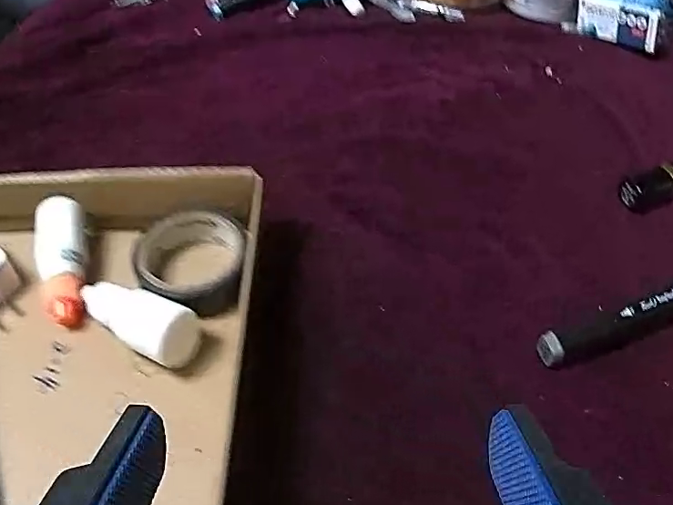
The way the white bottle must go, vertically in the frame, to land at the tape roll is up.
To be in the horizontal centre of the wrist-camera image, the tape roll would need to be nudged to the right.
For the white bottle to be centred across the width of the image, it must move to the right.
